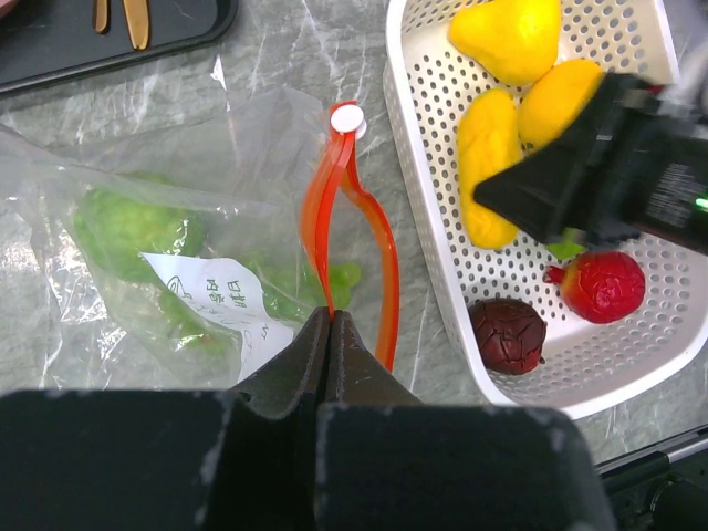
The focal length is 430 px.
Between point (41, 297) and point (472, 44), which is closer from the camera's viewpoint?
point (41, 297)

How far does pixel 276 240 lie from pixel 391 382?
0.265 metres

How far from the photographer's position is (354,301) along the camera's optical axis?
0.369 metres

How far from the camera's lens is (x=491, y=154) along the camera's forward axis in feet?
1.051

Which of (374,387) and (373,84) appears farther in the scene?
(373,84)

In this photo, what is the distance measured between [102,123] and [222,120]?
0.285 ft

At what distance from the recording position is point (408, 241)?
14.95 inches

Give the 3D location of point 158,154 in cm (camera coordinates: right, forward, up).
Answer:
(-14.8, 32.8, 8.7)

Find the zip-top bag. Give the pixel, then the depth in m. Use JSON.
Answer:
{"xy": [166, 199], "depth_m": 0.314}

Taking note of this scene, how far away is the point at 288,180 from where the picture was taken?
352 millimetres

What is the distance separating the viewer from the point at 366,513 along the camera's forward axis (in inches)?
1.13

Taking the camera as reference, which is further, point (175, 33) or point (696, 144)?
point (175, 33)

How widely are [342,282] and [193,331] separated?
0.122 m

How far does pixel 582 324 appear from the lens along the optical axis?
0.420 metres

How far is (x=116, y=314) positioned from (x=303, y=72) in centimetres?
24.0

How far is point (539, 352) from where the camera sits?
342 millimetres

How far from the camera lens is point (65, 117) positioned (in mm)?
312

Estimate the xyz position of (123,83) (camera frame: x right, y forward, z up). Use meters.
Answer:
(-0.172, 0.321, 0.138)

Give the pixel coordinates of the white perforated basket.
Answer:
(426, 211)
